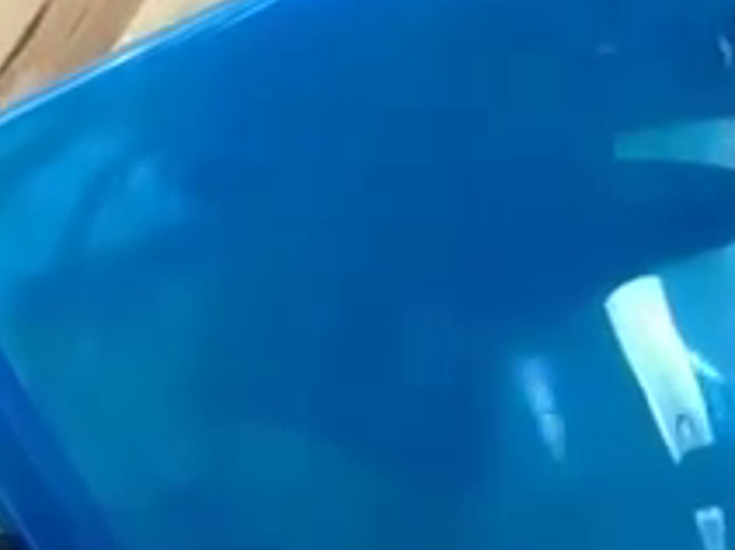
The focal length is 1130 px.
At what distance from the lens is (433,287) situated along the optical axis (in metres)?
0.14

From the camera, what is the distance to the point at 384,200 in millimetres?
133

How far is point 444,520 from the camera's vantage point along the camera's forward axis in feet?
0.43

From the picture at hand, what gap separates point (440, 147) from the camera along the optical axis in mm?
141

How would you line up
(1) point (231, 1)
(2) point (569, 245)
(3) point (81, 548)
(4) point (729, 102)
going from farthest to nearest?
(4) point (729, 102), (2) point (569, 245), (1) point (231, 1), (3) point (81, 548)

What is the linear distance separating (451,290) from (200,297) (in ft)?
0.12

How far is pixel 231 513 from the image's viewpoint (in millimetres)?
111

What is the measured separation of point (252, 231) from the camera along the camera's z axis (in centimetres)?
11.9

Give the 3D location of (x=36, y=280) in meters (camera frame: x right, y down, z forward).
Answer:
(-0.030, 0.000, 0.101)

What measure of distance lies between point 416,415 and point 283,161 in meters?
0.03

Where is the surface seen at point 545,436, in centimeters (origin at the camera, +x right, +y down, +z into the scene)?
(2.3, 2.1, 14.7)

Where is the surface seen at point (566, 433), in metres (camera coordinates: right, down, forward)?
(0.026, 0.021, 0.150)

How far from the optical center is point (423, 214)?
0.449 feet

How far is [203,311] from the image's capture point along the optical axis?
11.3 centimetres

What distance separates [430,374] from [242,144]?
0.116ft

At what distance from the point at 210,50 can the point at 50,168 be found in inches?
0.94

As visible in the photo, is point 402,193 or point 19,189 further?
point 402,193

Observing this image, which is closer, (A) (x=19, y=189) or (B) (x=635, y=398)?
(A) (x=19, y=189)

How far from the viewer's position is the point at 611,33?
0.548ft

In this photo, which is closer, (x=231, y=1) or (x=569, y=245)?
(x=231, y=1)

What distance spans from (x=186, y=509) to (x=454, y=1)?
7.4cm

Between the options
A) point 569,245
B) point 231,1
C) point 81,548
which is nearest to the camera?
point 81,548
